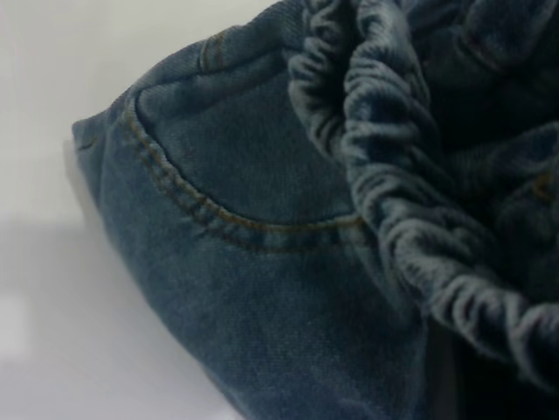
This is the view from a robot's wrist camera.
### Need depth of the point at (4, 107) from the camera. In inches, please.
10.1in

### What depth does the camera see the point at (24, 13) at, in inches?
10.6in

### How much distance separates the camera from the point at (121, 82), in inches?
10.8in

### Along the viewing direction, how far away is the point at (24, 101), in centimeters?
25.9cm

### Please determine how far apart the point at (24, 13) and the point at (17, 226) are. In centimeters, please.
10.8cm

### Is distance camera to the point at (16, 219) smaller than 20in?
yes

